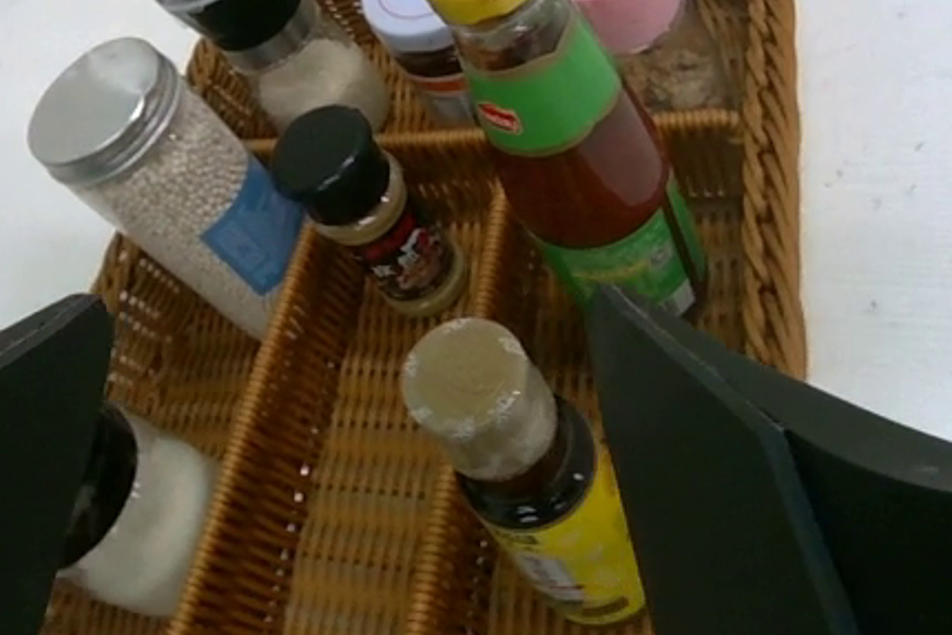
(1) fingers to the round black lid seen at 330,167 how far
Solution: I'd put it at 15.9 cm.
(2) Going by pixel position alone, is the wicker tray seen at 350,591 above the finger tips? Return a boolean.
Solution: False.
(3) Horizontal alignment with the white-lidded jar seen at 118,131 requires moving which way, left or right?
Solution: I'd say left.
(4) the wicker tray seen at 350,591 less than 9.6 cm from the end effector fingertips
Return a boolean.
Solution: False
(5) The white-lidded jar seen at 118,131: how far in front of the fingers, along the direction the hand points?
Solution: About 12.5 cm along the axis.
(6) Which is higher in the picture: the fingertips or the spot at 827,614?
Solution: In the picture, the fingertips appear higher than the spot at 827,614.
